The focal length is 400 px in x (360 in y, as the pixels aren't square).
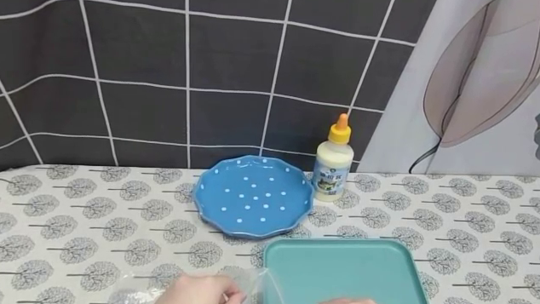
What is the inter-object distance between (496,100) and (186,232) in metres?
0.525

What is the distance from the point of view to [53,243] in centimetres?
57.2

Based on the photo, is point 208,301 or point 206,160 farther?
point 206,160

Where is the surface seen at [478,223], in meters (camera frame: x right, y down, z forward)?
(0.347, 0.132, 0.646)

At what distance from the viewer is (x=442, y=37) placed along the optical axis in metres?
0.555

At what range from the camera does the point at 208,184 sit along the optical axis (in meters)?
0.668

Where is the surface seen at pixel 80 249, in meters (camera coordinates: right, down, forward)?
(-0.266, 0.153, 0.565)

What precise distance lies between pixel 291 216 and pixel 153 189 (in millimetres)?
233

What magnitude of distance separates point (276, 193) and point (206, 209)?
0.119 meters

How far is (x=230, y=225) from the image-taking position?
0.612m

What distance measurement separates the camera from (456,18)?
53.7 cm

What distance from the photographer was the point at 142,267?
548mm

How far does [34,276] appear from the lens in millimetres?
528

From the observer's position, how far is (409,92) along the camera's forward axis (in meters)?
0.610

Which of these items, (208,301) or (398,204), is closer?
(208,301)

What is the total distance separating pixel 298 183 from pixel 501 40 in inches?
14.76

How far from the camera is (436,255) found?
0.589 m

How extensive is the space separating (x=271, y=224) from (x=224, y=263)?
0.102 m

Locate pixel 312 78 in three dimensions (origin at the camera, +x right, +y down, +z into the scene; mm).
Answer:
(63, -120, 597)

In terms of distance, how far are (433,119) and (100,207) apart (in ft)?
1.847
